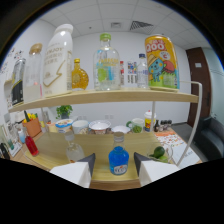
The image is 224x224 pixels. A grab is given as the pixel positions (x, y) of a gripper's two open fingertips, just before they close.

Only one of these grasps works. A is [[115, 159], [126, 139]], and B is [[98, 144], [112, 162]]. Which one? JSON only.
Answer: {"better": "A", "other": "misses"}

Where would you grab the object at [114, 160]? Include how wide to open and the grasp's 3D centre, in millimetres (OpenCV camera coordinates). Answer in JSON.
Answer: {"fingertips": [[106, 153], [131, 144]], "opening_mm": 51, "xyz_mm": [14, 66, 148]}

